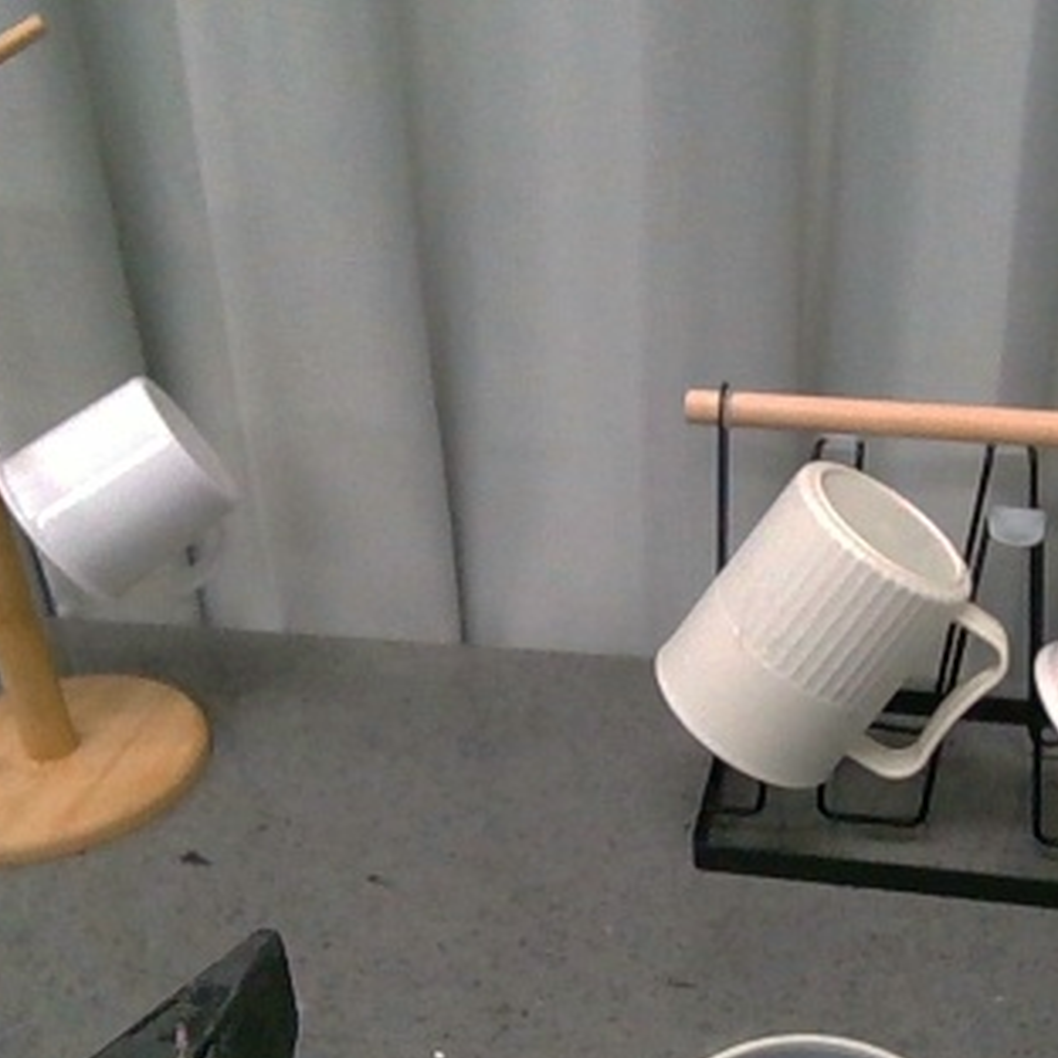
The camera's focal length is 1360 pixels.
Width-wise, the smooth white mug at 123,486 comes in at 7.7 centimeters.
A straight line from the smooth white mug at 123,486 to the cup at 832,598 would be 28.1 centimeters long.
